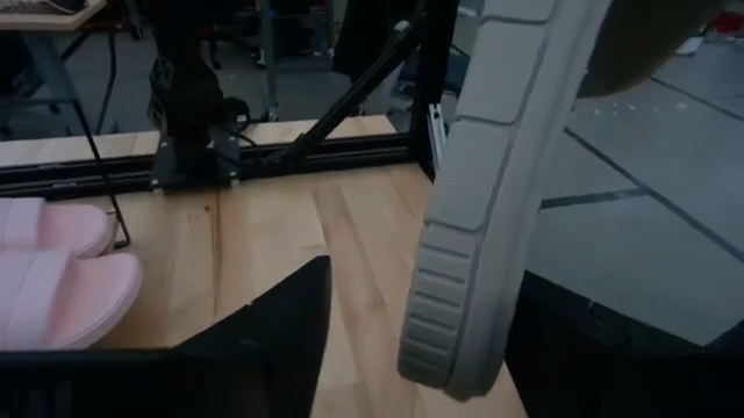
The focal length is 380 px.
From the camera's view, which side of the grey slide at pixel <536, 33> faces away from the pink slide at pixel <68, 295>, right or left, so a sideways reach there won't hit the pink slide at pixel <68, 295>? -> Right.
Would the pink slide at pixel <68, 295> have to move leftward in the image to sit directly above or below the grey slide at pixel <536, 33>? -> No.
A gripper starting at the camera moves straight at a fixed speed. Which of the grey slide at pixel <536, 33> or the pink slide at pixel <68, 295> takes more time to reach? -> The pink slide.
Going from the top of the image toward the bottom, which do you get to later: the grey slide at pixel <536, 33> or the pink slide at pixel <68, 295>? -> The pink slide.
Would a stick that only spans the distance from the camera to the grey slide at pixel <536, 33> be long enough to touch the pink slide at pixel <68, 295> from the camera? -> No.
